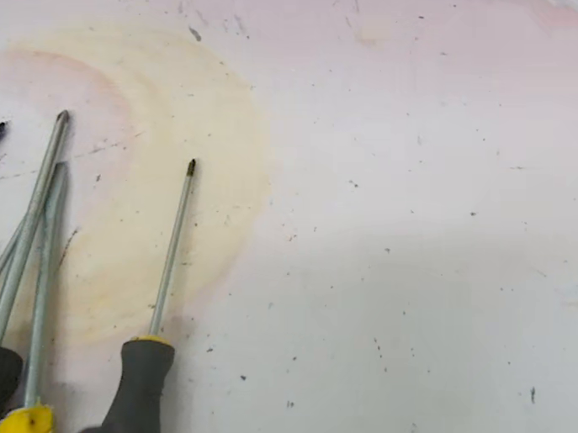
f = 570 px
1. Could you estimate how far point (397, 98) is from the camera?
27.9 cm.
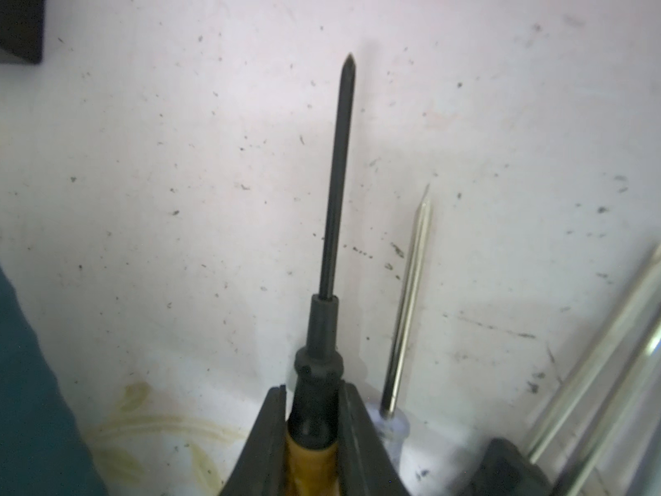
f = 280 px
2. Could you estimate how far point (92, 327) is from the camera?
11.4 cm.
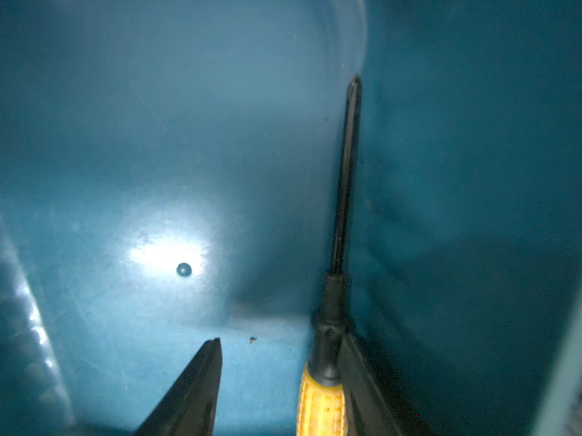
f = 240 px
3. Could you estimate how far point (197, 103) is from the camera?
8.6 cm.
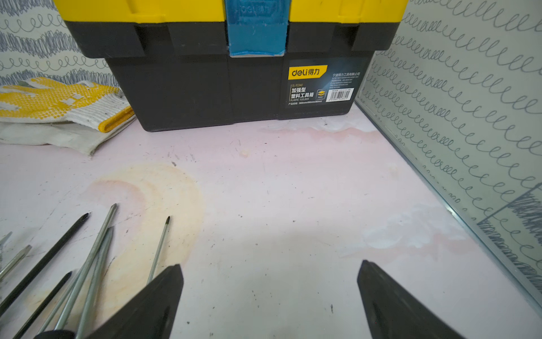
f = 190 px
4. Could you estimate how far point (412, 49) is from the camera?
32.2 cm.
